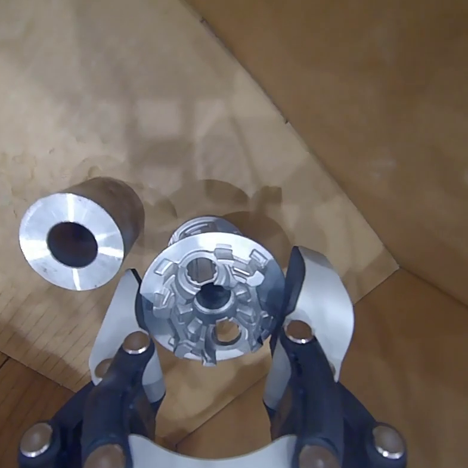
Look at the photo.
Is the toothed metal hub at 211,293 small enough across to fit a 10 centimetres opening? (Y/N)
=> Y
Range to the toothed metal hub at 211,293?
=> 11.3 centimetres or so.
